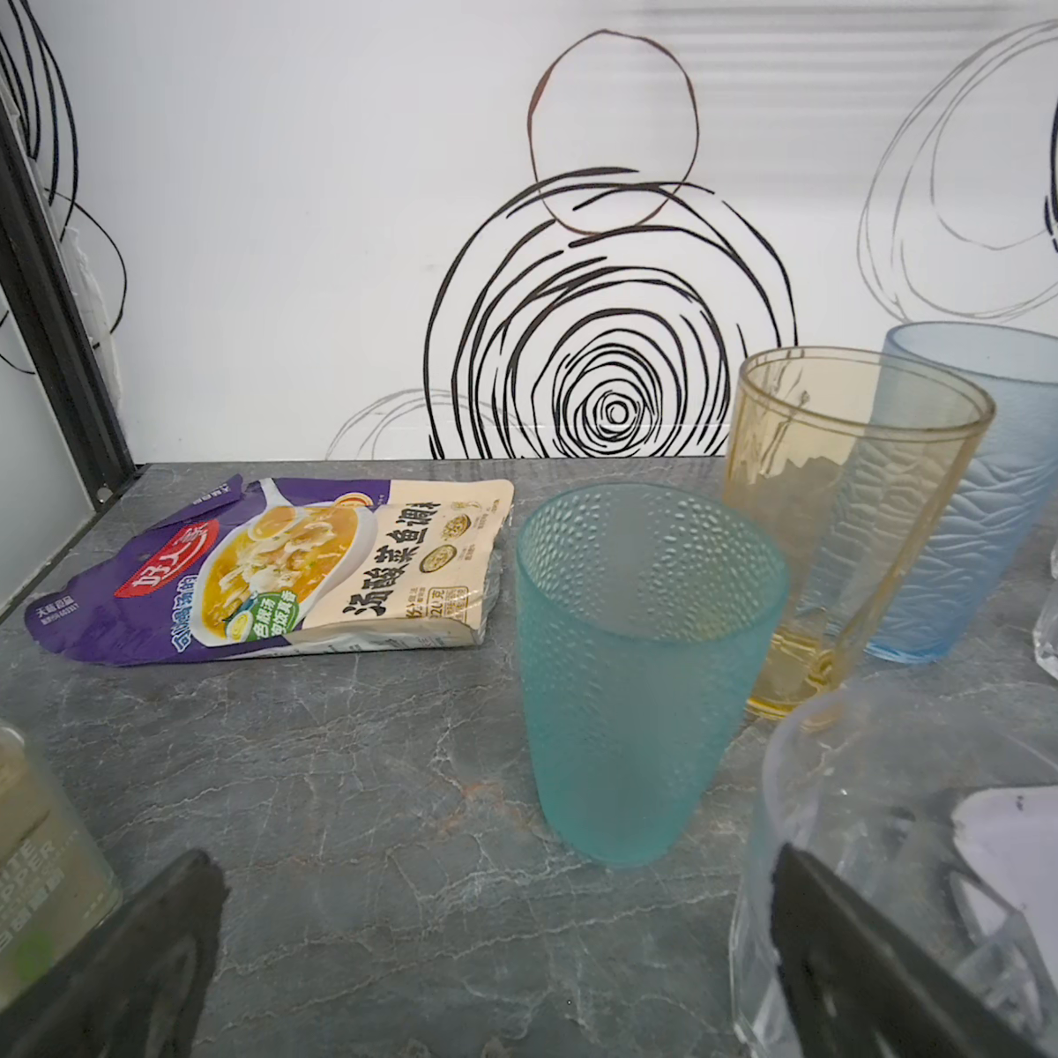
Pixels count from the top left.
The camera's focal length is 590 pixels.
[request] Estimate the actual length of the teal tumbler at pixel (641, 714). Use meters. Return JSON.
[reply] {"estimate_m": 0.123}
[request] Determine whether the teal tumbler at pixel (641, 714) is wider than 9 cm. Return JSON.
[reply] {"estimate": false}
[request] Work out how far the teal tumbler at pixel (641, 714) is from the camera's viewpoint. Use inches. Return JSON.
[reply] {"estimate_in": 6.4}
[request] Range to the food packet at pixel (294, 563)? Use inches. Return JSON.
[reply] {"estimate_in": 13.0}
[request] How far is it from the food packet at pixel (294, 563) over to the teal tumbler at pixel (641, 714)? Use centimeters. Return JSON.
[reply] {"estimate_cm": 22.7}
